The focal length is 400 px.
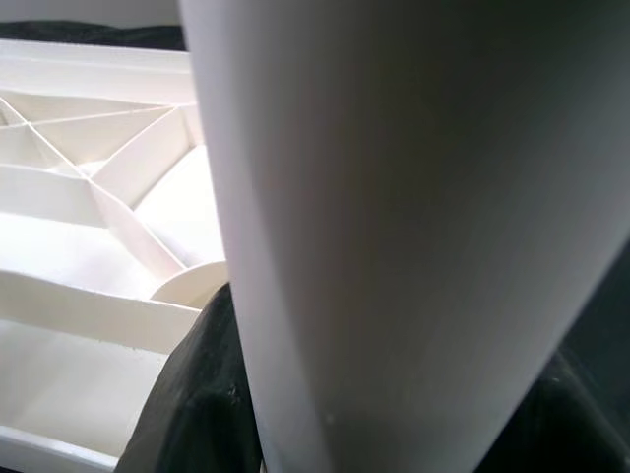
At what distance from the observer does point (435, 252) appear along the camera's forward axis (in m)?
0.05

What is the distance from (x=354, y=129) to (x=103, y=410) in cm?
16.4

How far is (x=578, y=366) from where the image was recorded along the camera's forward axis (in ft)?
0.20

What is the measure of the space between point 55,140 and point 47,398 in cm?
18.2

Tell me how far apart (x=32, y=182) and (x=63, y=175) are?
0.02 meters

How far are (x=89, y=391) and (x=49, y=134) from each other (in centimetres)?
19.0

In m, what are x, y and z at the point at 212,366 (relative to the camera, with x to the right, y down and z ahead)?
(-0.016, 0.021, 0.062)

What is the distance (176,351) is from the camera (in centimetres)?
6.6

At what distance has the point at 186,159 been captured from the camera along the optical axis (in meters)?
0.28

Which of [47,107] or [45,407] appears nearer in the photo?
[45,407]

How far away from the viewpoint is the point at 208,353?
0.06 meters

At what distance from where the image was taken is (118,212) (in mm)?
211

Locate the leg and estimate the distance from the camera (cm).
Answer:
(394, 246), 4.7 cm

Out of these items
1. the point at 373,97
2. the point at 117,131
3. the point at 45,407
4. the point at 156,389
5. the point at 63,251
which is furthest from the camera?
the point at 117,131

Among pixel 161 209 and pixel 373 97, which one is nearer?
pixel 373 97

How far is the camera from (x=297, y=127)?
0.04 metres

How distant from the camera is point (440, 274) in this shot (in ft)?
0.16

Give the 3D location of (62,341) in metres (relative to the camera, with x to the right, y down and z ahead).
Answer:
(-0.112, 0.049, 0.177)
